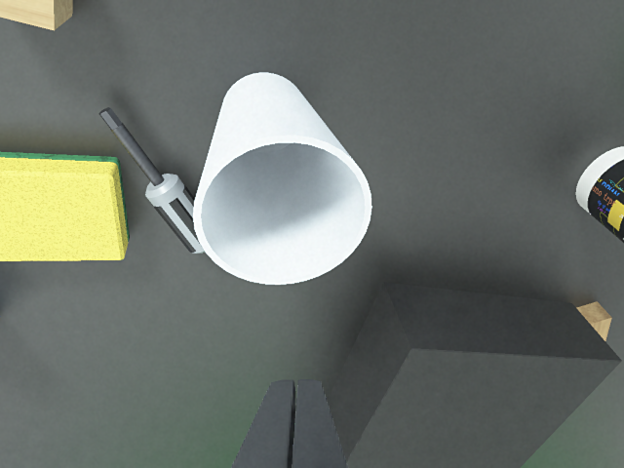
<question>From this vantage point, how far off is the spot at pixel x=555, y=72?
(A) 29.5 centimetres (B) 61.4 centimetres</question>
<answer>(A) 29.5 centimetres</answer>
<question>How much further from the lens than the spot at pixel x=536, y=112 is the spot at pixel x=197, y=455?
(A) 17.9 centimetres (B) 107.7 centimetres (C) 32.6 centimetres (D) 59.3 centimetres</question>
<answer>(A) 17.9 centimetres</answer>
<question>Need depth of the screwdriver near x=161, y=187 from the camera.
(A) 27.9 centimetres (B) 51.9 centimetres</question>
<answer>(A) 27.9 centimetres</answer>
<question>Quick one: depth of the sponge near x=25, y=206?
(A) 18.8 centimetres (B) 26.8 centimetres</question>
<answer>(B) 26.8 centimetres</answer>
<question>What is the depth value of the cup near x=278, y=187?
(A) 14.6 centimetres (B) 26.5 centimetres (C) 4.5 centimetres (D) 8.1 centimetres</question>
<answer>(B) 26.5 centimetres</answer>
